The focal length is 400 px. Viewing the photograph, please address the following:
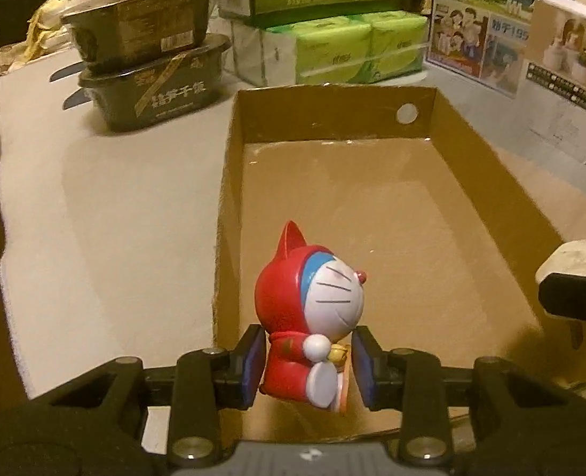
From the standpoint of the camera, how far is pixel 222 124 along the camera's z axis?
0.469 metres

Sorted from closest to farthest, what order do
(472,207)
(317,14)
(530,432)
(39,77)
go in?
(530,432), (472,207), (317,14), (39,77)

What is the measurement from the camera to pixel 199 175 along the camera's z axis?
0.390m

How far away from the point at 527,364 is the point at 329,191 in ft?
0.730

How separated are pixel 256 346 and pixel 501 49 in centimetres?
60.3

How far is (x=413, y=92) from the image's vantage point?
391 mm

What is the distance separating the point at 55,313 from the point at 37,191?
20.0 cm

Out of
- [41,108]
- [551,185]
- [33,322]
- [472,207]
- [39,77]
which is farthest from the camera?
[39,77]

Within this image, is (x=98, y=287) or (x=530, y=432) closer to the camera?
(x=530, y=432)

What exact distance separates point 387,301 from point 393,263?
0.117 feet

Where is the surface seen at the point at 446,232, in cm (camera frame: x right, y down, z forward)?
(12.7, -0.5, 31.4)

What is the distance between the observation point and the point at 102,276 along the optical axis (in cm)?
29.6

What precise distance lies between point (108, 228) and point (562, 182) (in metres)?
0.475

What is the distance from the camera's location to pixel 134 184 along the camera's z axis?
385 mm

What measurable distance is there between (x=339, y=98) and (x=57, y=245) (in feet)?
1.027

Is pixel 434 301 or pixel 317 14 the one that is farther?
pixel 317 14

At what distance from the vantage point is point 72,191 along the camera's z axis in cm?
38.4

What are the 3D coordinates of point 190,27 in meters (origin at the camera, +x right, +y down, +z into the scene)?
(-0.131, -0.263, 0.439)

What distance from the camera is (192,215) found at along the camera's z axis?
0.345 m

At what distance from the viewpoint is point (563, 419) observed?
0.057m

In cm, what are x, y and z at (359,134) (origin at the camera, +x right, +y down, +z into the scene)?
(7.2, -11.3, 41.9)

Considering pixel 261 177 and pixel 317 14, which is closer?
pixel 261 177

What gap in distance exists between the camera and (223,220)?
0.245 m
